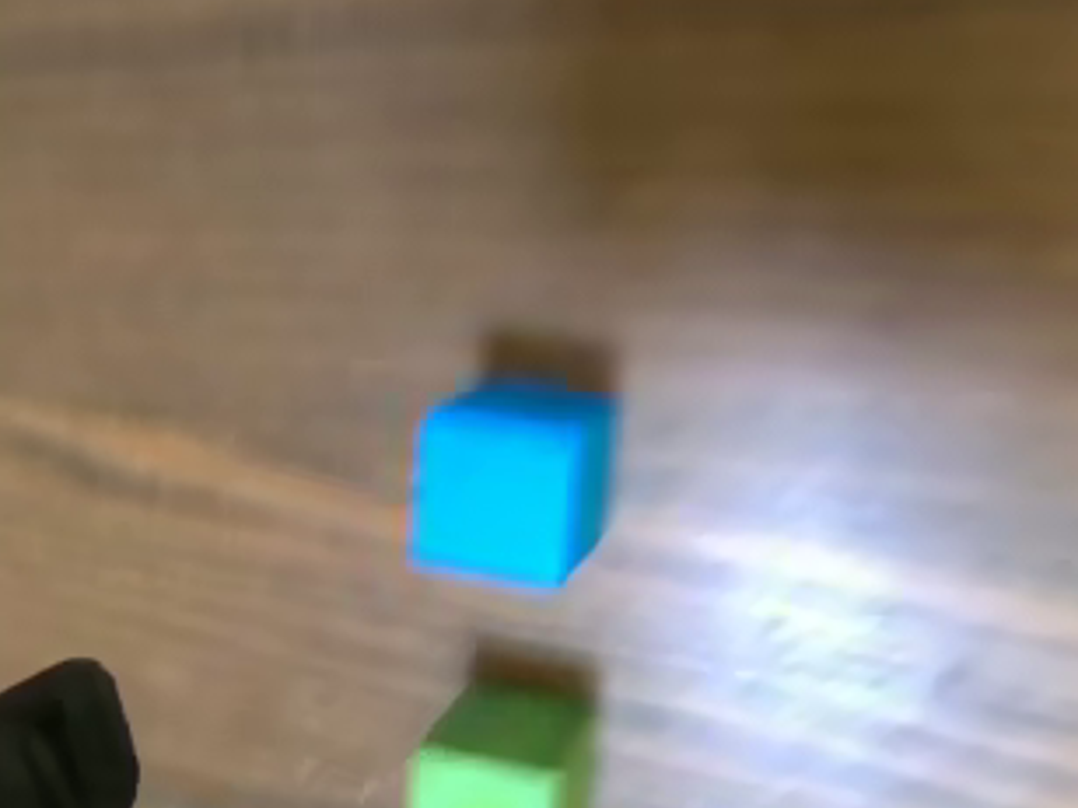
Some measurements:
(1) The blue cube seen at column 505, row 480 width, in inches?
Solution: About 1.2 inches
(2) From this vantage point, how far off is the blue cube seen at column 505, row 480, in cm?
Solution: About 18.5 centimeters
